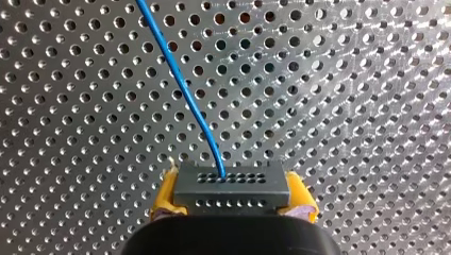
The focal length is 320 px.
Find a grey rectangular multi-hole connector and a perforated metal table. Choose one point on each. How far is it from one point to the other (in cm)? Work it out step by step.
Grey rectangular multi-hole connector: pixel (229, 184), depth ~ 11.6 cm
Perforated metal table: pixel (345, 106), depth ~ 28.4 cm
Offset across the image ~ 11.2 cm
Depth offset = 28.4 - 11.6 = 16.8 cm
Distance = sqrt(offset across the image**2 + depth offset**2) = sqrt(11.2**2 + 16.8**2) = 20.2 cm
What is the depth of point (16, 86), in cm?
27.8
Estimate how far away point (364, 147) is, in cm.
29.8
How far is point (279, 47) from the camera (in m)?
0.27
